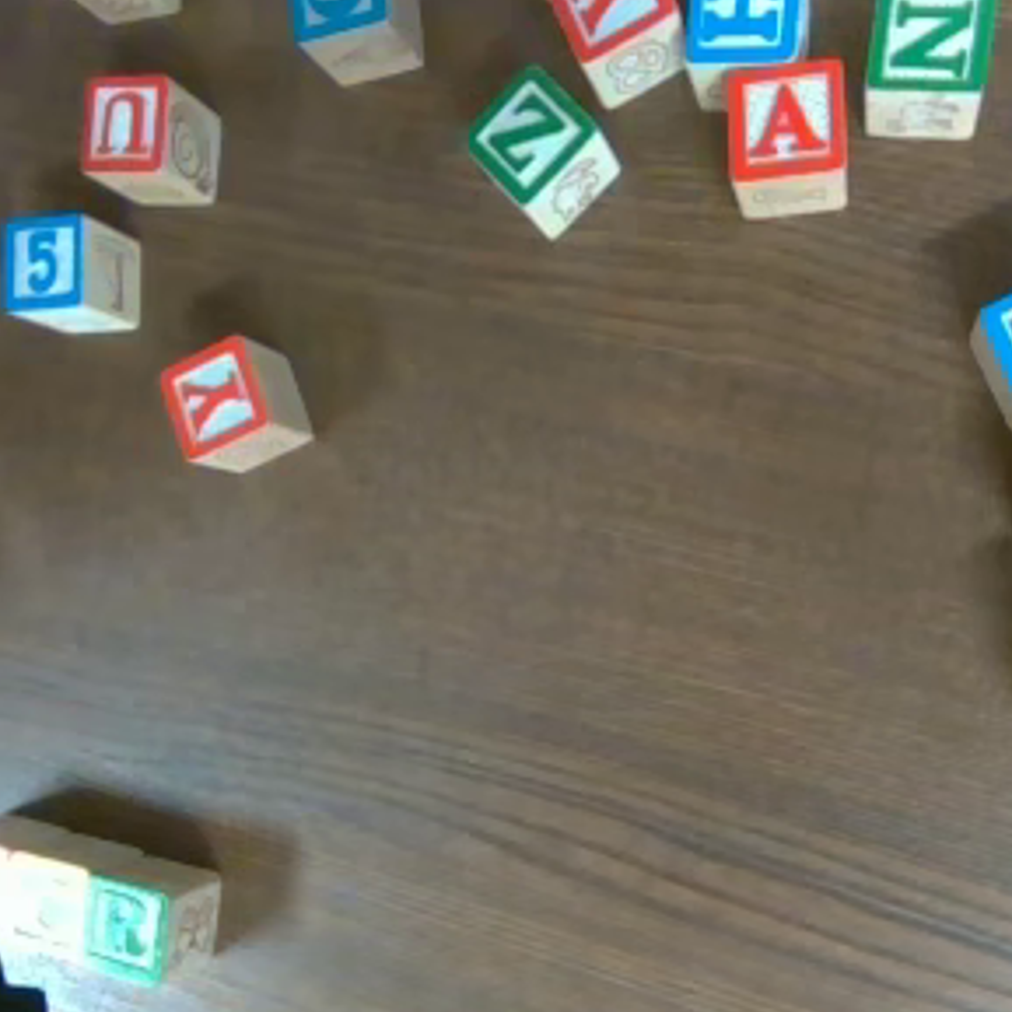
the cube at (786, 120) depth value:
29.9 cm
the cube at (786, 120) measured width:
3.0 cm
